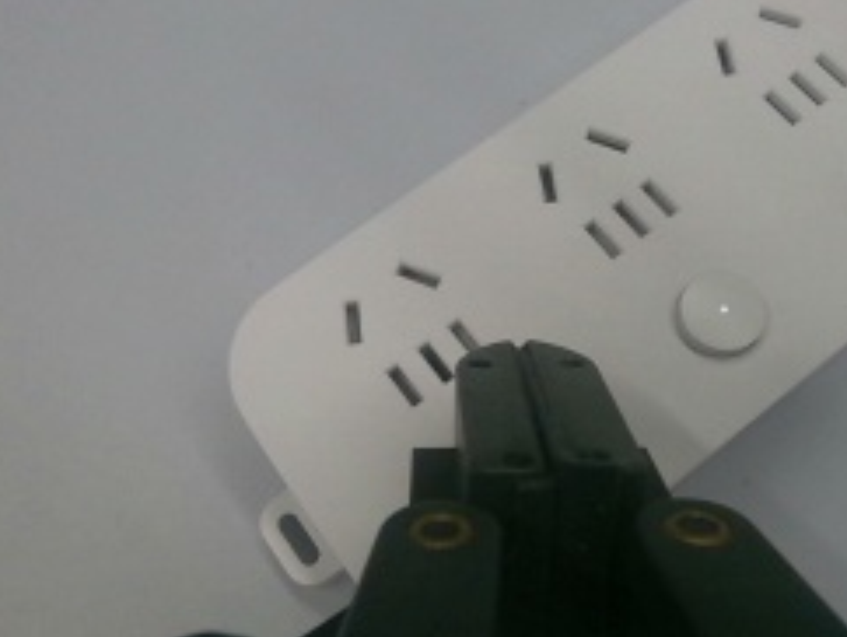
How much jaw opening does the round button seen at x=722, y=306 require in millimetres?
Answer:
15 mm
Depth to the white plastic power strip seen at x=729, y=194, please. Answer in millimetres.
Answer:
130 mm
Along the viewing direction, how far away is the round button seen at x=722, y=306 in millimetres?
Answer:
124 mm
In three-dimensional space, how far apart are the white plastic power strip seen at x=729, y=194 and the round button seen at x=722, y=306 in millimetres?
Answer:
21 mm
